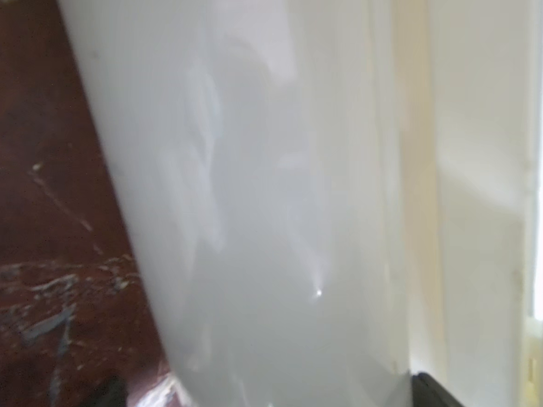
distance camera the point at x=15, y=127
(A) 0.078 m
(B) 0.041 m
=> (A)
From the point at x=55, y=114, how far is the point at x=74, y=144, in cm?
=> 0.8 cm
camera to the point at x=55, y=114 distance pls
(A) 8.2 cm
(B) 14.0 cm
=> (A)
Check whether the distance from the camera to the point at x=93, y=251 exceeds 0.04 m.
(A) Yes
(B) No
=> (A)
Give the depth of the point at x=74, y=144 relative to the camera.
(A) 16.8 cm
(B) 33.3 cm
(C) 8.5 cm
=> (C)
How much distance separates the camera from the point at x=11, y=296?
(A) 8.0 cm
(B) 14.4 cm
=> (A)
